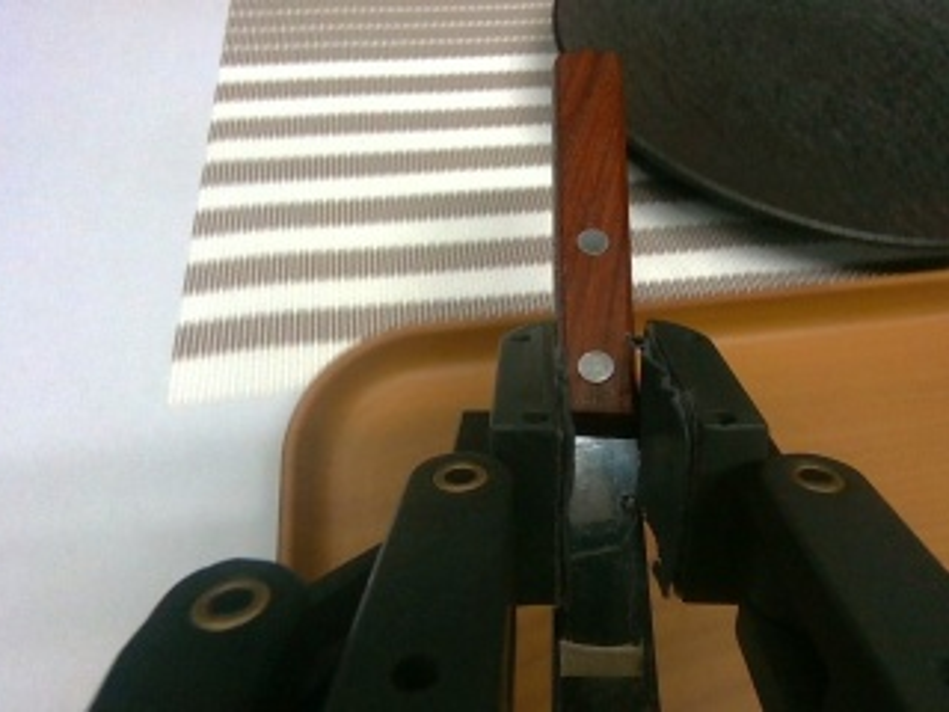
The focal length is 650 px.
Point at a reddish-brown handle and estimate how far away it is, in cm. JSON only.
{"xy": [588, 126], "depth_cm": 12.3}
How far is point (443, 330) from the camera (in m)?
0.168
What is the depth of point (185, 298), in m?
0.185
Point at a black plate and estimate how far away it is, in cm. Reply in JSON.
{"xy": [911, 123], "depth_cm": 24.0}
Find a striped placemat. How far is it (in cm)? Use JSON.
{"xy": [375, 218], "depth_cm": 20.7}
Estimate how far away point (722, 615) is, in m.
0.142
